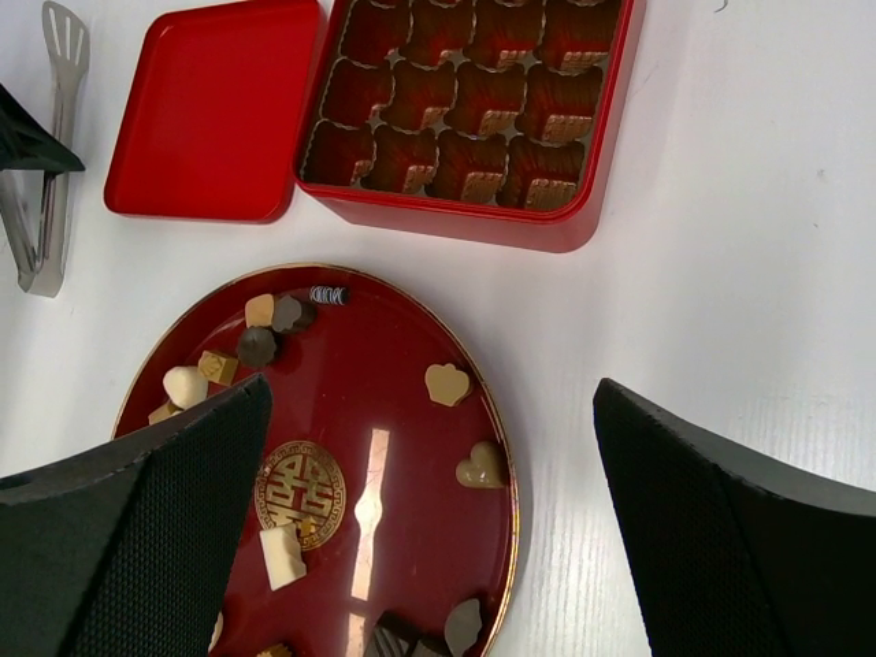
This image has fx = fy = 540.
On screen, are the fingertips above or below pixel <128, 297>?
below
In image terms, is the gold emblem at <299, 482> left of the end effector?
yes
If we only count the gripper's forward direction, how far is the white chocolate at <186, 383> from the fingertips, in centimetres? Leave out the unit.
13.1
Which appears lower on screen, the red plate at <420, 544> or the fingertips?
the red plate at <420, 544>
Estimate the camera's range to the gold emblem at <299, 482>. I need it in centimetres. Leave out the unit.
35.3
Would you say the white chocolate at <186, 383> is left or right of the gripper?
left
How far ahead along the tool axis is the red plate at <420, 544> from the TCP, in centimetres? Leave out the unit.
2.3
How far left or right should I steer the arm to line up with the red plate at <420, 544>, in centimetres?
left: 0.9
